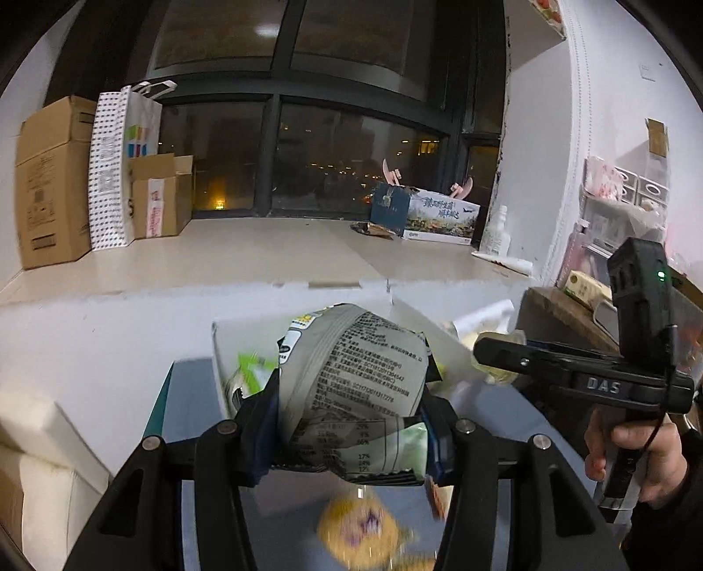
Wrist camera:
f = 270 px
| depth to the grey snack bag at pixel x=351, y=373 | 97 mm |
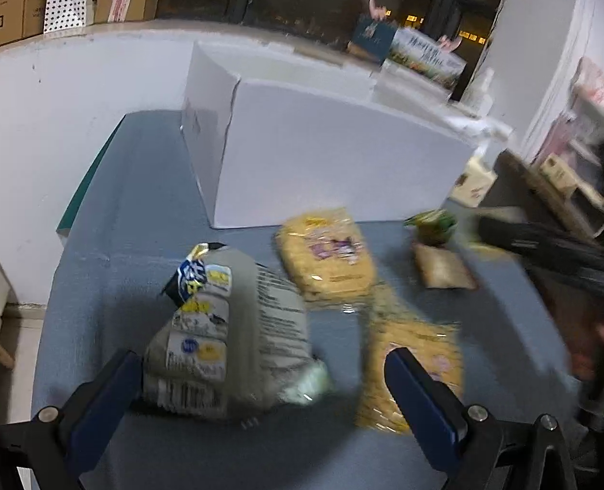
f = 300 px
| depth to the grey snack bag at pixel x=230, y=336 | 120 mm |
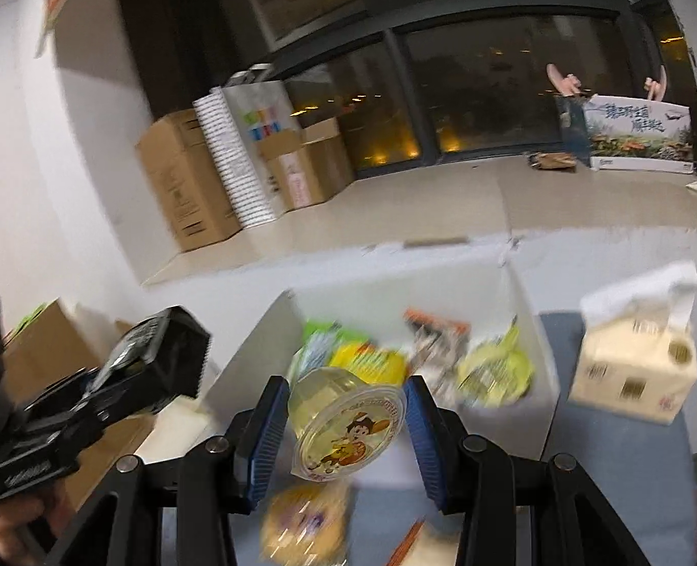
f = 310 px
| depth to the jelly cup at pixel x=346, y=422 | 96 mm |
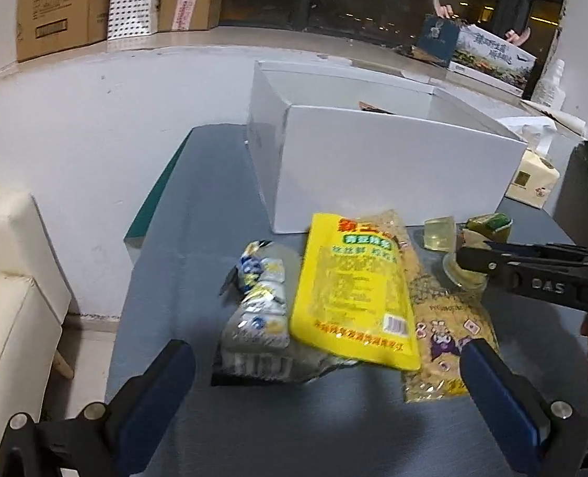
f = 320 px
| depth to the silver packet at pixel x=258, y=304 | 171 mm |
